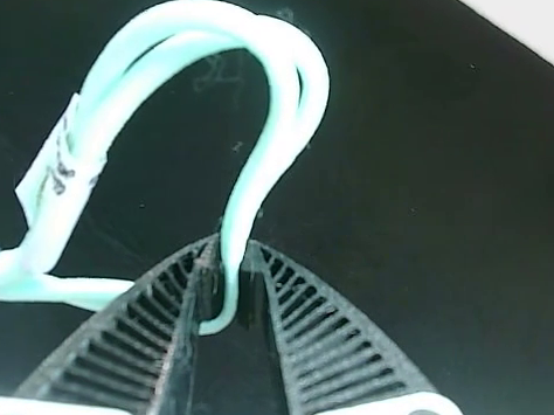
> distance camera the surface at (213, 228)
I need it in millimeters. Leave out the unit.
340
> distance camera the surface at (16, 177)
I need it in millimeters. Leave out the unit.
339
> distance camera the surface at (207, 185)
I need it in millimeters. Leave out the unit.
348
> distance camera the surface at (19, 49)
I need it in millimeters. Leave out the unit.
368
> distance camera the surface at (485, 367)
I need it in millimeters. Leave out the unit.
326
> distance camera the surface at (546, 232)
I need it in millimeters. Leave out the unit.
358
